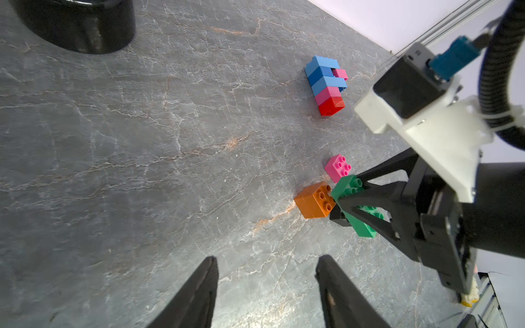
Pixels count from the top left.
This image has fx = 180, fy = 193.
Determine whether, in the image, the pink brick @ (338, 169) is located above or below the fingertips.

above

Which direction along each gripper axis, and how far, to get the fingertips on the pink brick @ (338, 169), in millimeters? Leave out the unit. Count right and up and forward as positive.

118, -56, 198

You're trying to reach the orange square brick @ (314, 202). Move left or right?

right

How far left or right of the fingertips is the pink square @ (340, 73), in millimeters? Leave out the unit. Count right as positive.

146

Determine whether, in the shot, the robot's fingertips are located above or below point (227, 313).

above

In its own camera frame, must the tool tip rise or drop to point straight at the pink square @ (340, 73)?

up

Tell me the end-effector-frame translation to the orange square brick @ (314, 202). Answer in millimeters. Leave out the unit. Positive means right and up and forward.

62, -57, 121

